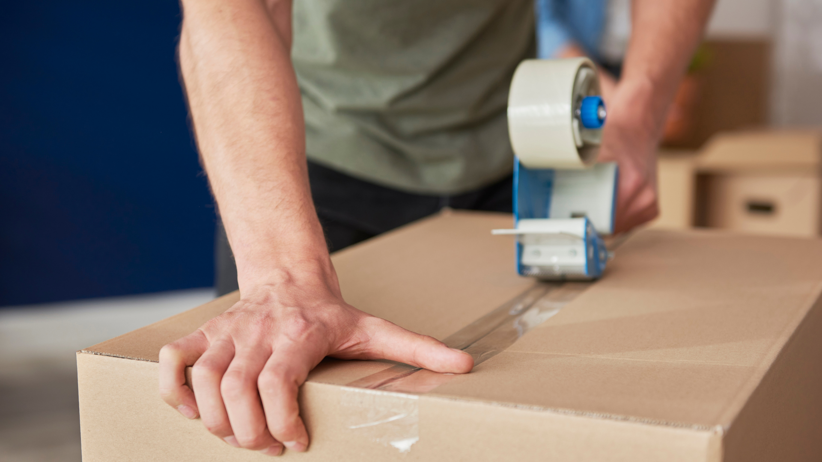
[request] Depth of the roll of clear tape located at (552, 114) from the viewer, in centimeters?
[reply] 93.7 centimeters.
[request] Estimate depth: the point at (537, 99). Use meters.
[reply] 0.940 meters.
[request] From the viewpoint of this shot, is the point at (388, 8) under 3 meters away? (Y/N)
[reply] Y.
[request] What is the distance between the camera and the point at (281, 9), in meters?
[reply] 1.025 meters.
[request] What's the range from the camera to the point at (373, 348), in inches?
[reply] 30.9 inches.
